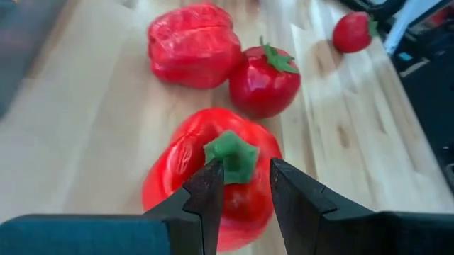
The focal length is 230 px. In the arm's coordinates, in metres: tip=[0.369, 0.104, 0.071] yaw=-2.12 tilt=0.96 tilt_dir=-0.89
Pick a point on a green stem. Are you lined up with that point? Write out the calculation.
Green stem: pixel (230, 152)
Spot straight below the gripper: (244, 172)
Error right in the picture ≈ -0.009 m
Error up in the picture ≈ 0.009 m
Picture right, in the arm's axes = (cos(yaw), sin(yaw)) = (cos(-2.12), sin(-2.12)) = (-0.522, -0.853)
Picture up, in the arm's axes = (-sin(yaw), cos(yaw)) = (0.853, -0.522)
Move = error right × picture right + error up × picture up = -0.009 × (-0.522, -0.853) + 0.009 × (0.853, -0.522) = (0.012, 0.003) m
Target = tip + move = (0.369, 0.104) + (0.012, 0.003) = (0.381, 0.107) m
Distance to move = √(0.012² + 0.003²) = 0.012 m
Lined up (within 0.02 m)? 0.012 < 0.02, so yes
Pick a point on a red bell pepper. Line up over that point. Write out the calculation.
Red bell pepper: pixel (242, 205)
Spot straight below the gripper: (244, 172)
Error right in the picture ≈ 0.003 m
Error up in the picture ≈ -0.014 m
Picture right, in the arm's axes = (cos(yaw), sin(yaw)) = (cos(-2.12), sin(-2.12)) = (-0.522, -0.853)
Picture up, in the arm's axes = (-sin(yaw), cos(yaw)) = (0.853, -0.522)
Move = error right × picture right + error up × picture up = 0.003 × (-0.522, -0.853) + (-0.014) × (0.853, -0.522) = (-0.014, 0.005) m
Target = tip + move = (0.369, 0.104) + (-0.014, 0.005) = (0.355, 0.109) m
Distance to move = √((-0.014)² + 0.005²) = 0.015 m
Lined up to begin with (within 0.02 m)? 0.015 < 0.02, so yes
